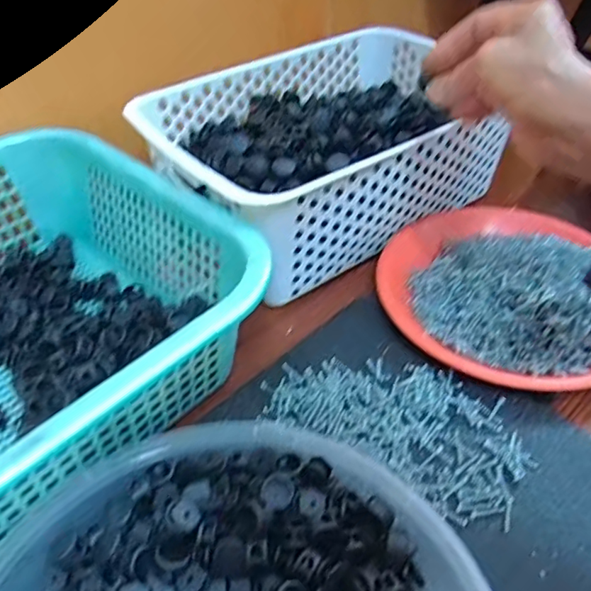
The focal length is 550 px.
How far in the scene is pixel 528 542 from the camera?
0.952 ft

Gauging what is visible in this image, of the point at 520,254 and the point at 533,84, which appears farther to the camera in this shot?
the point at 520,254

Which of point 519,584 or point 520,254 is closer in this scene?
point 519,584

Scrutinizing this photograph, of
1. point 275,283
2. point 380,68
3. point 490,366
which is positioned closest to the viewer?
point 490,366

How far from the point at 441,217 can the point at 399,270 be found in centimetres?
8.3

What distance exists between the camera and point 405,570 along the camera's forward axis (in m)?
0.270

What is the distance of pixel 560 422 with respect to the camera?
34.4 cm

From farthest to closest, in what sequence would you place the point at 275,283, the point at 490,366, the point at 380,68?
the point at 380,68
the point at 275,283
the point at 490,366

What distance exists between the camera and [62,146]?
1.423ft

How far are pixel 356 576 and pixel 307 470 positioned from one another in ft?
0.189

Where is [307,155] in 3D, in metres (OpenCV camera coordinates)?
(0.009, -0.102, 0.401)

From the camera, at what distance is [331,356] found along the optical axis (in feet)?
1.260

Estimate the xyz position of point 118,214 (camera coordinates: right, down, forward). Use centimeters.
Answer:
(-14.3, -6.5, 44.3)

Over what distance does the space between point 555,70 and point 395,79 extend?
0.319 meters

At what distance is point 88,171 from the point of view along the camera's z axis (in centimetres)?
44.3

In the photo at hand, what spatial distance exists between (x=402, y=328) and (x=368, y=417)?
0.074m

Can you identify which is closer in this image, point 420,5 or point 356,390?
point 356,390

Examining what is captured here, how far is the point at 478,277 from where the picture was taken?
409 millimetres

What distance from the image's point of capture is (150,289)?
44.1 cm

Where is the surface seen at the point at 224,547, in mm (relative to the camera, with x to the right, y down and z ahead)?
(-34, 122, 266)

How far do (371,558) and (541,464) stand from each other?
0.124 meters

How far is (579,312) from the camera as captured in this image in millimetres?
364

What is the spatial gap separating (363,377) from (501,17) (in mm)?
235
